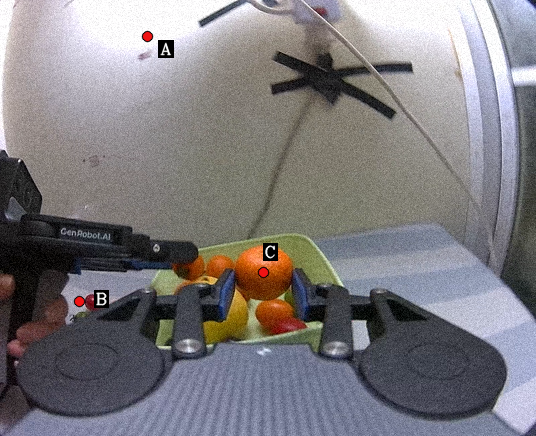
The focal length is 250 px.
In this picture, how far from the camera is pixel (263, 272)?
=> The estimated depth of pixel (263, 272) from the camera is 13.5 centimeters.
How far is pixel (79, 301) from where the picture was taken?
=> The depth of pixel (79, 301) is 30.2 centimeters.
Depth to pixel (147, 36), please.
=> In camera coordinates, pixel (147, 36) has a depth of 36.1 centimeters.
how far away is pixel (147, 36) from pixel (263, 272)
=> The distance of pixel (263, 272) from pixel (147, 36) is about 49.6 centimeters.
